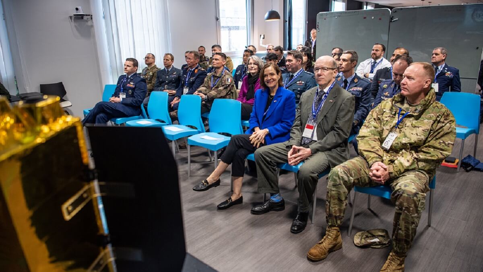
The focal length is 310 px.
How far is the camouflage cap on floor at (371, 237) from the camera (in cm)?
220.9
